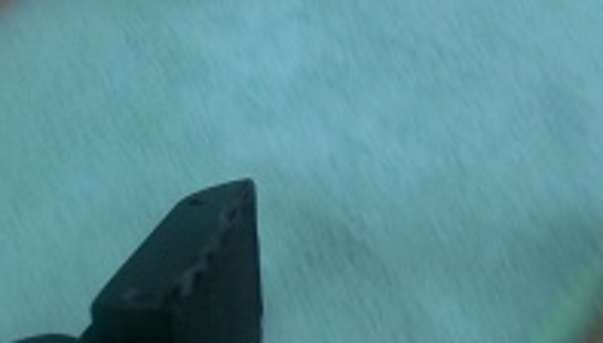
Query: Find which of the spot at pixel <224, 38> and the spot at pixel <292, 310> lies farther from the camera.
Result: The spot at pixel <224, 38>.
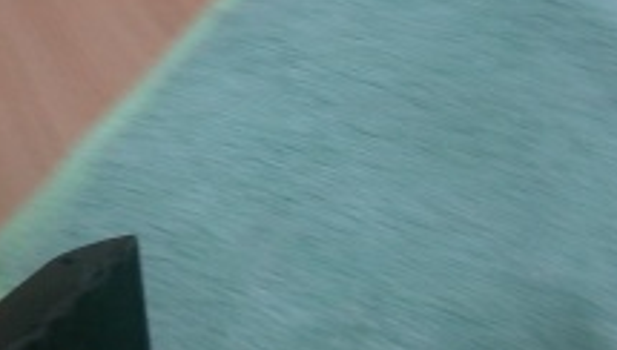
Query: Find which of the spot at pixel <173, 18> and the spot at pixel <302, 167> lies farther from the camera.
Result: The spot at pixel <173, 18>.
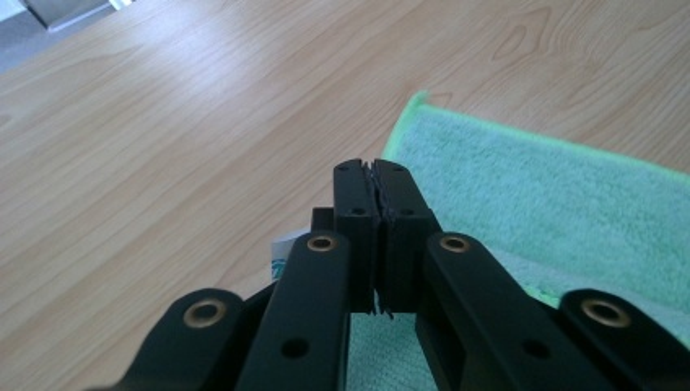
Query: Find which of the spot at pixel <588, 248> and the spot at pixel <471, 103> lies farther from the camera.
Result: The spot at pixel <471, 103>.
